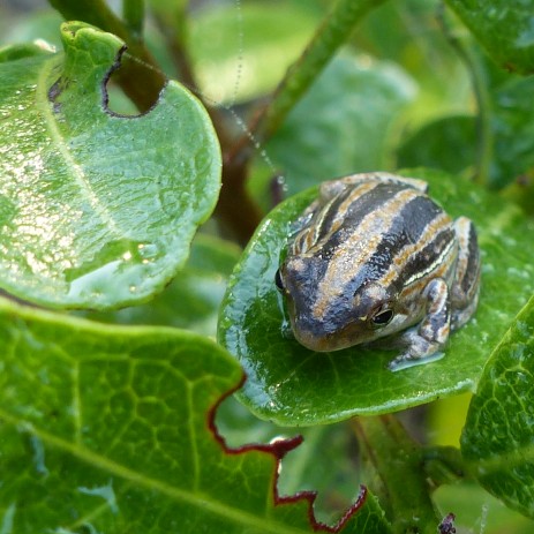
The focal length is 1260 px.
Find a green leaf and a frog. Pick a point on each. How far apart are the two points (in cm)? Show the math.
Green leaf: at (360, 368), depth ~ 12.3 cm
Frog: at (378, 269), depth ~ 13.3 cm
Gap in the image plane ~ 1.0 cm
Depth gap = 13.3 - 12.3 = 1.0 cm
Total distance = sqrt(gap in the image plane**2 + depth gap**2) = sqrt(1.0**2 + 1.0**2) = 1.4 cm
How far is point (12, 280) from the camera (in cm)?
10.0
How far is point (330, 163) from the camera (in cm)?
19.1
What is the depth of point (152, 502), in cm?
10.5
